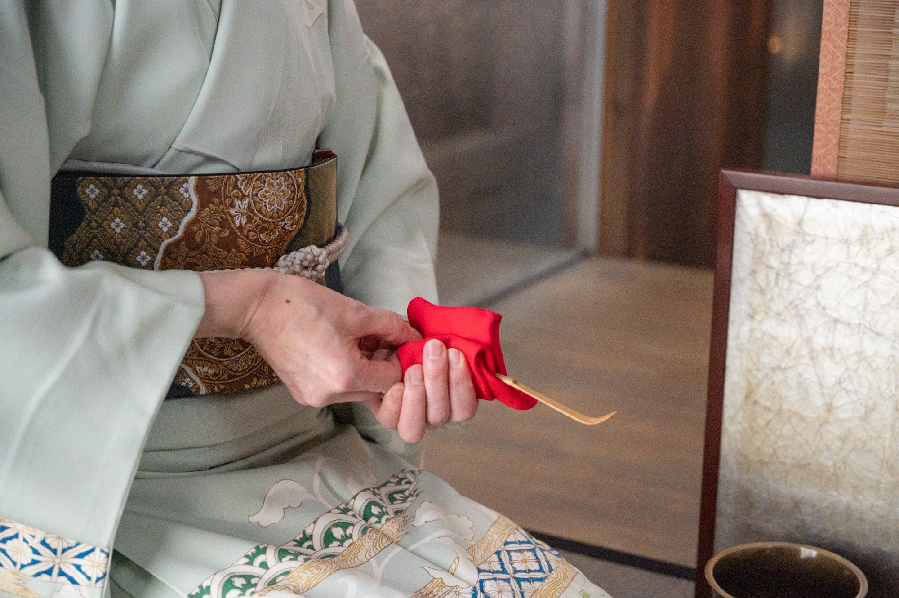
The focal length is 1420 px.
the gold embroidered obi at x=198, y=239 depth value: 1.014 m
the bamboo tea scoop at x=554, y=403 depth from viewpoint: 1.013 m
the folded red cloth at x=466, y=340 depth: 1.022 m
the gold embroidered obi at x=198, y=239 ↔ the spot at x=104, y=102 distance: 0.115 m
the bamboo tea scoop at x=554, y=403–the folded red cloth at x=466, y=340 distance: 0.077 m
